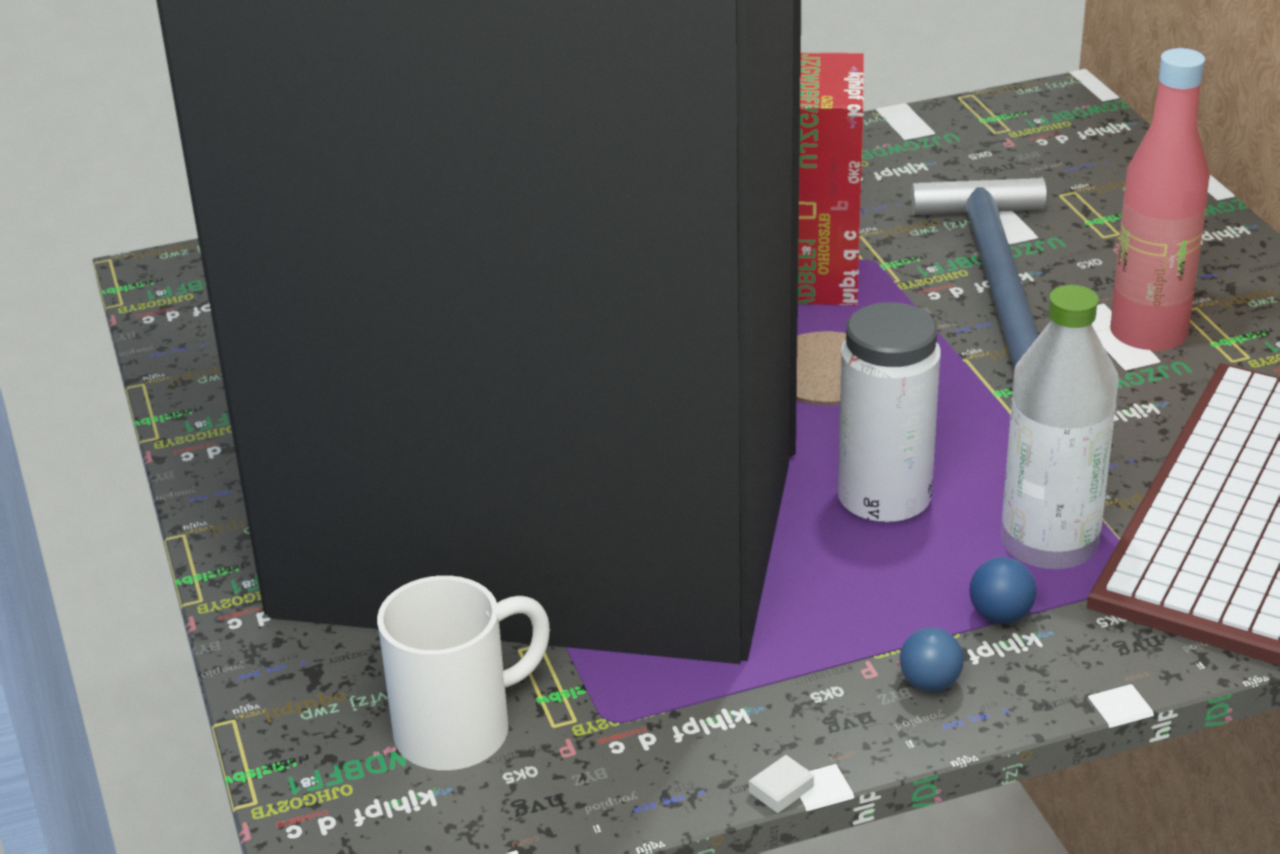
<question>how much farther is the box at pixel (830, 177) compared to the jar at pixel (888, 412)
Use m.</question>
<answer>0.22 m</answer>
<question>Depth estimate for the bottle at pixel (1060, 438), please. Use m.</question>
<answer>1.37 m</answer>
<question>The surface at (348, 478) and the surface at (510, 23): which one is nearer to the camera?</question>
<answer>the surface at (510, 23)</answer>
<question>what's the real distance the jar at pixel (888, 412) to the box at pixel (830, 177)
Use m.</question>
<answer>0.29 m</answer>
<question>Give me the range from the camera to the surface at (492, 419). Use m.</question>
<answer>1.28 m</answer>
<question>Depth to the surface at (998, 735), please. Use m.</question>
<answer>1.30 m</answer>
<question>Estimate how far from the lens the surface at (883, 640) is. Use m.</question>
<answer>1.38 m</answer>
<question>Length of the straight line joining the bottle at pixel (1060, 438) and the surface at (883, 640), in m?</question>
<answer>0.17 m</answer>
